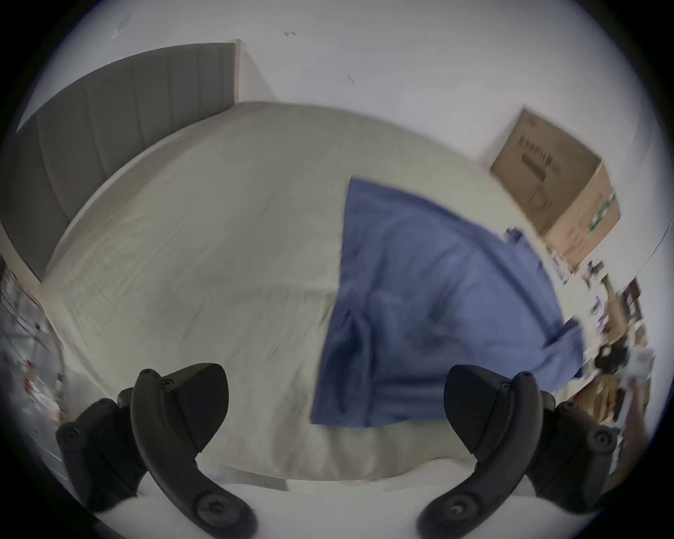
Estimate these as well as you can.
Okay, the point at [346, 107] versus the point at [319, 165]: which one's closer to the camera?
the point at [319, 165]

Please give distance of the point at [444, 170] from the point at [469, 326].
roughly 56 cm

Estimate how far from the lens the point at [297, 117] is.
roughly 60 cm

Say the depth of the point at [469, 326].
roughly 23 cm

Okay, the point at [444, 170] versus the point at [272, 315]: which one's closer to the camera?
the point at [272, 315]

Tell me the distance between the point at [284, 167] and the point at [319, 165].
roughly 8 cm

